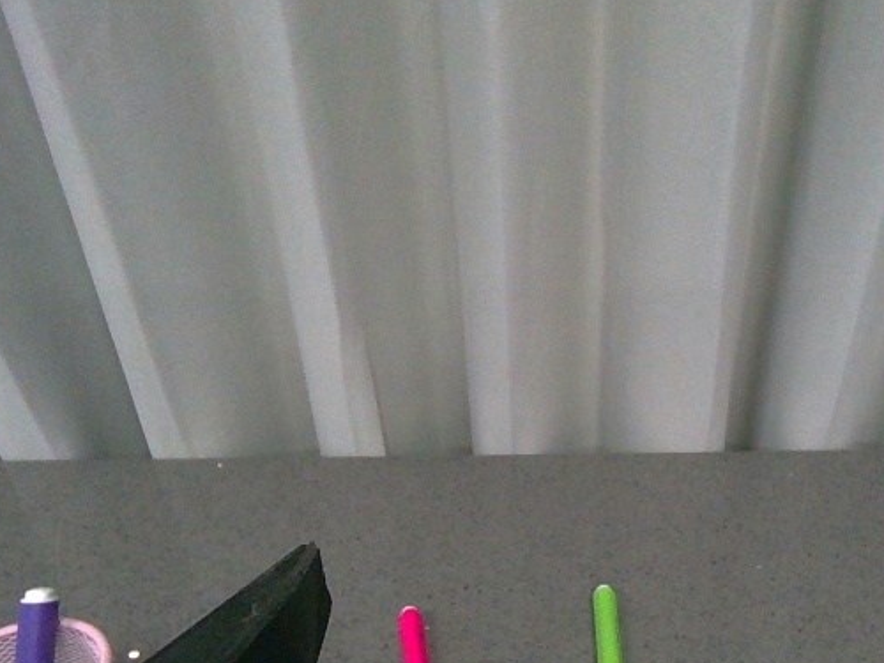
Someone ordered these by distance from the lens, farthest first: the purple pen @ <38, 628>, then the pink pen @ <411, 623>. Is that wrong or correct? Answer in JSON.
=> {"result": "wrong"}
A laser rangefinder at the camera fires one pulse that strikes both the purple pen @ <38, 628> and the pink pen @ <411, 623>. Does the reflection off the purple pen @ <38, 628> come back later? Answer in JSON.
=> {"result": "no"}
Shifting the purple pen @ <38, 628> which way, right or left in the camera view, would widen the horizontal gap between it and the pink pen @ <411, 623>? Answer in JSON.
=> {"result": "left"}
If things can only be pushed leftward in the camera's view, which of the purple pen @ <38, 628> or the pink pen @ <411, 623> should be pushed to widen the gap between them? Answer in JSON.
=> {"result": "the purple pen"}
